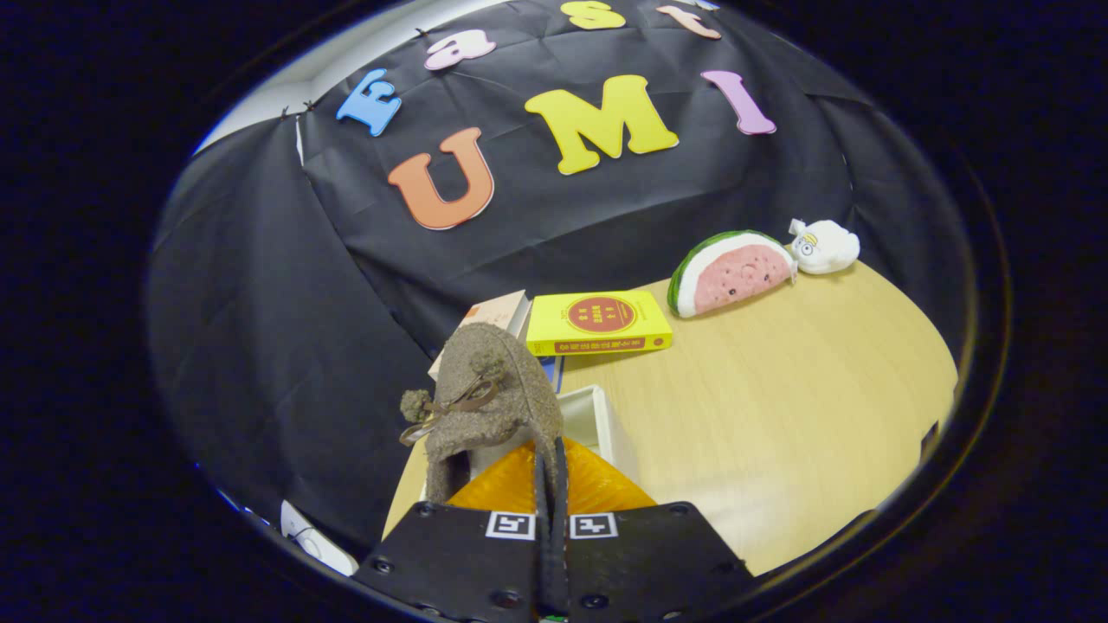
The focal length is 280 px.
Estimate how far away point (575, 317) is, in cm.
53.2
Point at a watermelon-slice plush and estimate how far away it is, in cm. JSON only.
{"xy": [740, 262], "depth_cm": 45.8}
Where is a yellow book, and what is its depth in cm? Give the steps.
Pixel: (586, 323)
Endpoints: (528, 327), (665, 318)
Span in the image = sqrt((665 - 528)^2 + (327 - 318)^2) = 137 px
True span: about 26.1 cm
Depth = focal length * true span / span in the image = 280 * 26.1 / 137 = 53.3 cm
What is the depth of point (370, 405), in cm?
74.9
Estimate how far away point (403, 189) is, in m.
0.69
